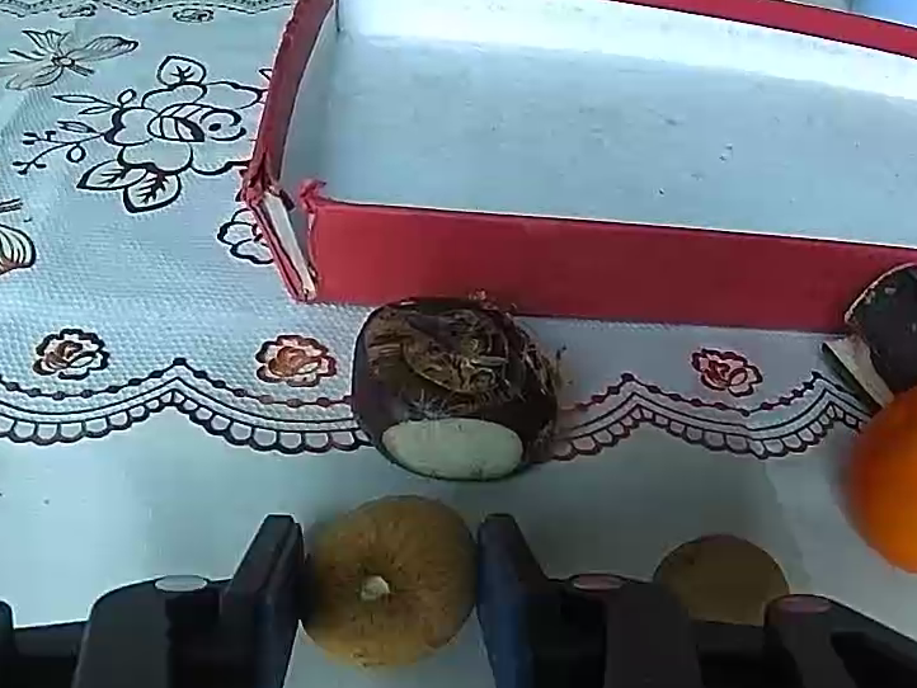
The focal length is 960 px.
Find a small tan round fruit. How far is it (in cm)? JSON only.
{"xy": [393, 569], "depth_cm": 13.6}
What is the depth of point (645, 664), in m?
0.08
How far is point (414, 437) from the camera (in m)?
0.18
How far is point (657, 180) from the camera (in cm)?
30.0
